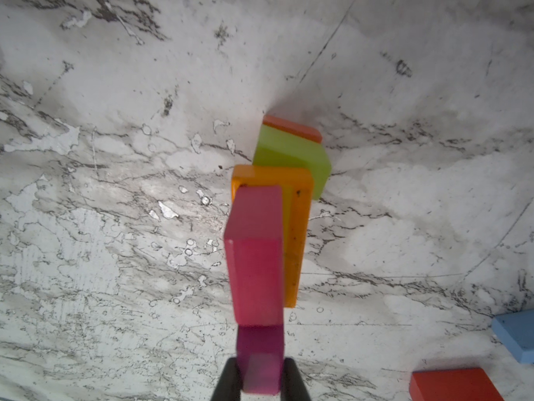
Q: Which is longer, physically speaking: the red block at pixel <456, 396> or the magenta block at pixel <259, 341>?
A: The red block
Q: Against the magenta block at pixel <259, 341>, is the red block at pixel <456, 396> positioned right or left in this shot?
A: Right
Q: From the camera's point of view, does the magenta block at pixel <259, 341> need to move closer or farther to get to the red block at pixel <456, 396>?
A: Farther
